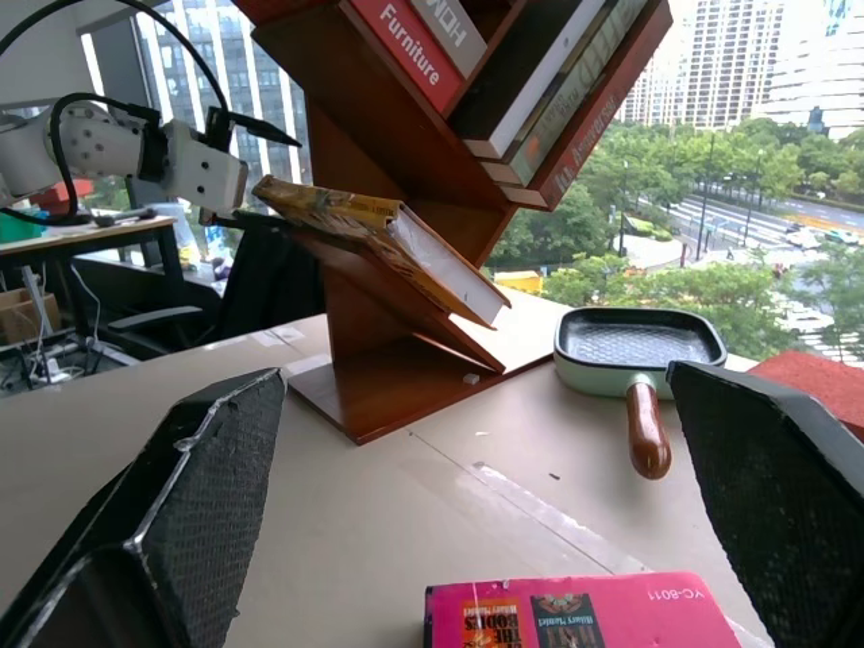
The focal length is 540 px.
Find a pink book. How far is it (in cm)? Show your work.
Pixel: (643, 610)
Edges: (425, 610), (720, 610)
Size in the image = 720 − 425 = 295 px
True size ≈ 13.7 cm
Distance = focal length × true size ÷ size in the image = 540 × 13.7 ÷ 295 = 25.1 cm
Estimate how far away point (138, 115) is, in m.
0.434
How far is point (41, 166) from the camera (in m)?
0.412
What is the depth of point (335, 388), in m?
0.552
